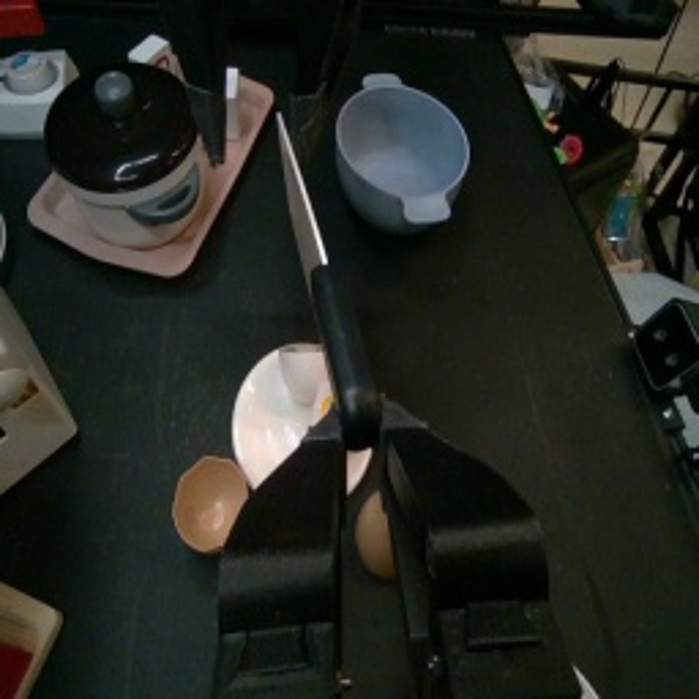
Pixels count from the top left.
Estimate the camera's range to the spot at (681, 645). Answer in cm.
It's 27.4 cm away.
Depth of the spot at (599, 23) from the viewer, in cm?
About 54.8 cm from the camera.
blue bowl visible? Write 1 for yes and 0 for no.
1
